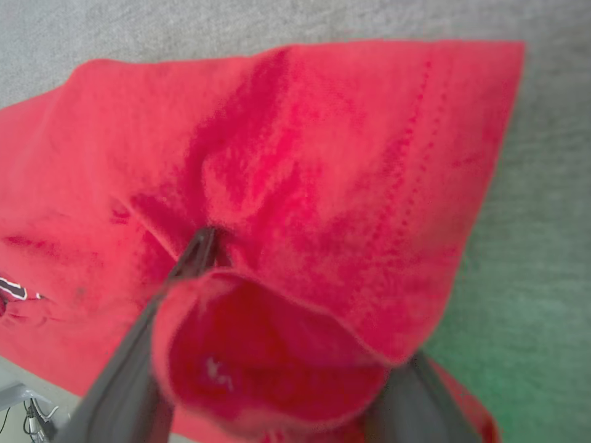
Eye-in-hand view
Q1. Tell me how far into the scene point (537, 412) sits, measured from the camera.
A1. 3.1 inches

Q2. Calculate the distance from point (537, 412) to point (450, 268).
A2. 1.7 inches

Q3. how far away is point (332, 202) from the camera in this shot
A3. 3.1 inches

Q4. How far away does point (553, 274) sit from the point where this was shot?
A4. 2.9 inches

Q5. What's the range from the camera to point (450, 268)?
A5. 2.9 inches

